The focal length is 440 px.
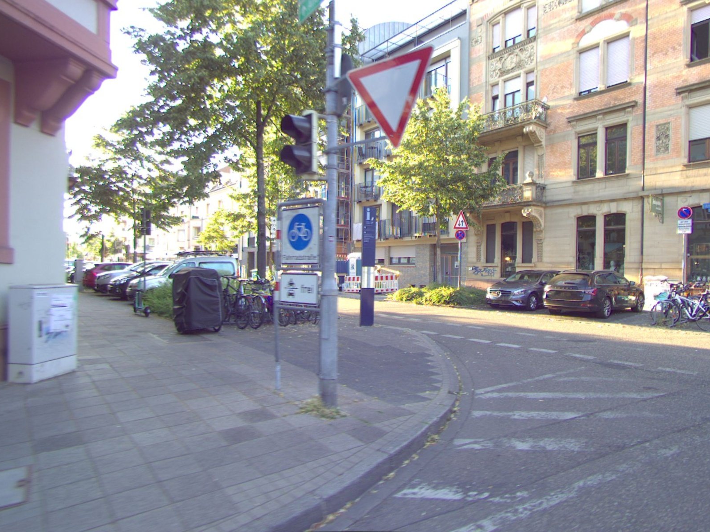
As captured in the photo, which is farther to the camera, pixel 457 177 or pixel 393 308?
pixel 457 177

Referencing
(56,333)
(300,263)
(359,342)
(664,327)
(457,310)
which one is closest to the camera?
(300,263)

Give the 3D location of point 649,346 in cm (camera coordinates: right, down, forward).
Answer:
(570, 150, 843)

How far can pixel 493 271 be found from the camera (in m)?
23.7

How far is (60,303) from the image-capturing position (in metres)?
5.13

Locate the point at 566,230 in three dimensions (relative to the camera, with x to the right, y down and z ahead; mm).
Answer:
(10020, -1600, 20684)

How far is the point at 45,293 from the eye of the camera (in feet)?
16.2

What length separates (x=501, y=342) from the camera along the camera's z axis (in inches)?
350

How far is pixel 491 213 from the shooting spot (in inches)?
939

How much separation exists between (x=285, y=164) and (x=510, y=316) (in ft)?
37.1

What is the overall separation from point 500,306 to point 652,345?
7952 mm

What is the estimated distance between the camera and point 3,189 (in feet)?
16.2

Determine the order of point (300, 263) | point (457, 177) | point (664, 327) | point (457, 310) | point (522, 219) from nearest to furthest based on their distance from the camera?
1. point (300, 263)
2. point (664, 327)
3. point (457, 310)
4. point (457, 177)
5. point (522, 219)

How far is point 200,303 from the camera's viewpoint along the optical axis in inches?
331

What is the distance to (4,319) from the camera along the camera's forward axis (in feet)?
15.8

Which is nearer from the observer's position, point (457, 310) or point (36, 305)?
point (36, 305)

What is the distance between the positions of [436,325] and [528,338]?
95.3 inches

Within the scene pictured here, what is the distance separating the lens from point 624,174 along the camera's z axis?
18747 mm

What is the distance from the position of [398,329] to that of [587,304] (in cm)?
732

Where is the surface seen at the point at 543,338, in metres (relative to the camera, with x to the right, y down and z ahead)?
(4.09, 1.50, 9.45)

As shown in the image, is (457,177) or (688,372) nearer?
(688,372)

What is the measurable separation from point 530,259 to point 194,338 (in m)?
18.5

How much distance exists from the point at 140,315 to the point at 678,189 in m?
19.6
